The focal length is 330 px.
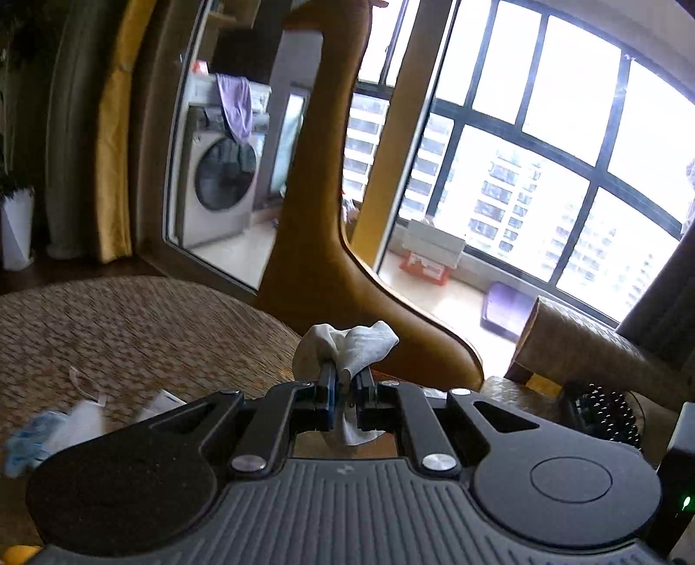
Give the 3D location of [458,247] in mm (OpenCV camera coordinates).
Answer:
(765, -275, 2087)

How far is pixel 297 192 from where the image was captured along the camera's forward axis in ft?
2.471

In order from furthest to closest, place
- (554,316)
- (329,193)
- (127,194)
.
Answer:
1. (127,194)
2. (329,193)
3. (554,316)

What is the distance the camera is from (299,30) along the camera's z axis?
24.29 inches

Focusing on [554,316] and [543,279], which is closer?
[554,316]

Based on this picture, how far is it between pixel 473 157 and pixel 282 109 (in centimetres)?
140.8

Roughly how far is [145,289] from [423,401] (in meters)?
0.582

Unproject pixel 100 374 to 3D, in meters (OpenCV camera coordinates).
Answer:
(-0.328, 0.115, 0.336)

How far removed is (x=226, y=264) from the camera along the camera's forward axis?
1.776 m

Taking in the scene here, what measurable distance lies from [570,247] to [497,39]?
1.637 metres

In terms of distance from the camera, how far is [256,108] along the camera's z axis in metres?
1.733

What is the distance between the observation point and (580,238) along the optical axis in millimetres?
1921

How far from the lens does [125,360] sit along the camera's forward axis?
14.76 inches

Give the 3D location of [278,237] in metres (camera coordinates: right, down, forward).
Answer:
(-0.171, -0.133, 0.826)

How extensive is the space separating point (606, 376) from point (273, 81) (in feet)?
7.397

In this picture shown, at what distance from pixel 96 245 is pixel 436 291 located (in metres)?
2.041

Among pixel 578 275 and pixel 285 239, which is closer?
pixel 285 239

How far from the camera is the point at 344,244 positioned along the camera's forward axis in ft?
2.629

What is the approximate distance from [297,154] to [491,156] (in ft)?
6.101

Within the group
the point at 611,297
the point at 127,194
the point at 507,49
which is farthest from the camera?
the point at 611,297

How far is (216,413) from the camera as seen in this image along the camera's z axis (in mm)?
80

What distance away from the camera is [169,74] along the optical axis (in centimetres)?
106.6

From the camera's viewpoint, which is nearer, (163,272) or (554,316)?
(554,316)
